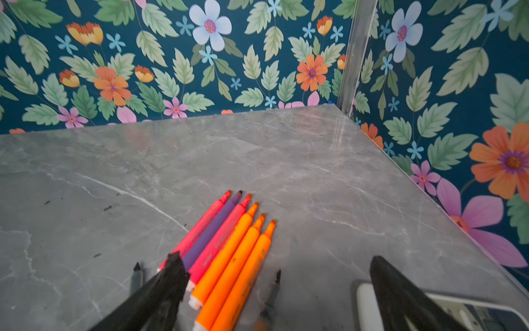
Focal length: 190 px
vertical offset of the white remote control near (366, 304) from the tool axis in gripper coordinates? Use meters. down: 0.104
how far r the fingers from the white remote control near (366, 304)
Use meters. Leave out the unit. 0.142
